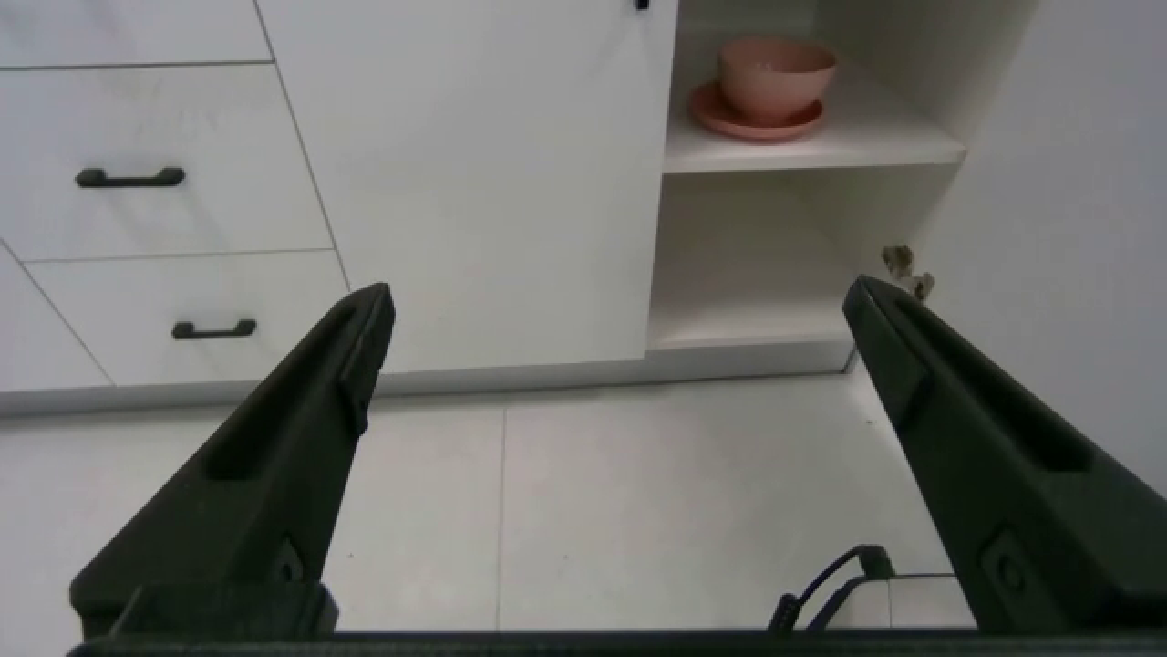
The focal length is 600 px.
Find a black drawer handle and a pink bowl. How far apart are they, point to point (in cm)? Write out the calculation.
Black drawer handle: at (92, 179), depth ~ 62.7 cm
Pink bowl: at (779, 83), depth ~ 70.4 cm
Offset across the image ~ 76.2 cm
Depth offset = 70.4 - 62.7 = 7.7 cm
Straight-line distance = sqrt(offset across the image**2 + depth offset**2) = sqrt(76.2**2 + 7.7**2) = 76.6 cm
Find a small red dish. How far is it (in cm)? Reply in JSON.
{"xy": [715, 112], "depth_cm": 75.9}
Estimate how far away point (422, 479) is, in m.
0.847
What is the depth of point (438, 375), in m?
0.917
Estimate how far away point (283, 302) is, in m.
0.758
